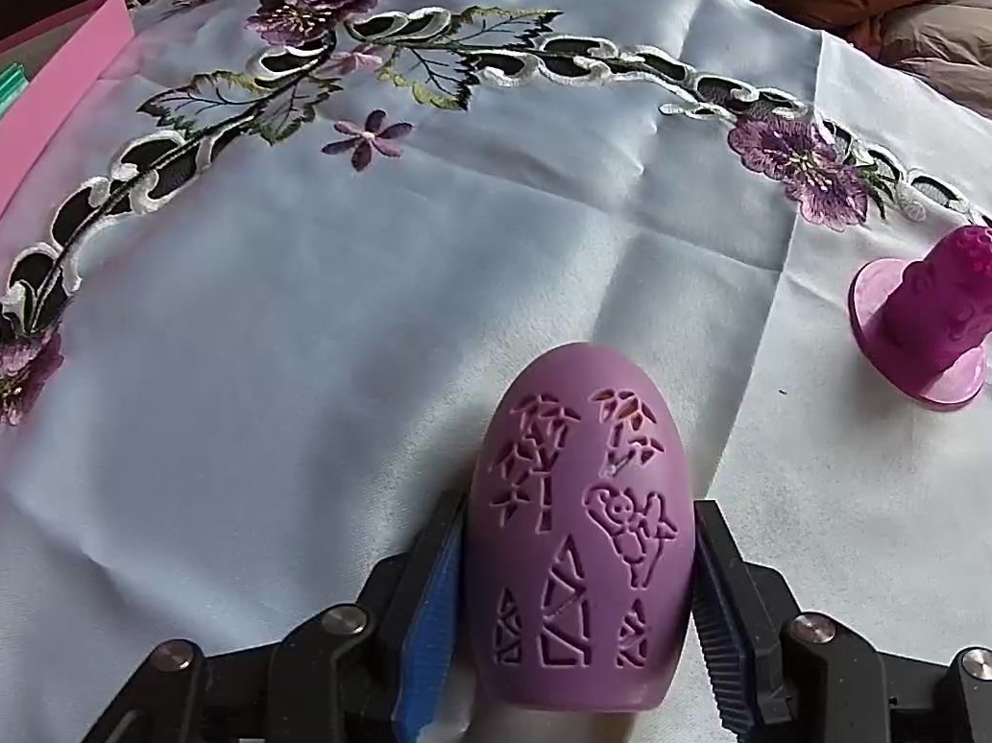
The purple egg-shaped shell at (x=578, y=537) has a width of 4 centimeters.
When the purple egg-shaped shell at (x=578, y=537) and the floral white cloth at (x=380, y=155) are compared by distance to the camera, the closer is the purple egg-shaped shell.
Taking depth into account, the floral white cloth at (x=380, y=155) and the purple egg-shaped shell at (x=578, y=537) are 13 centimeters apart.
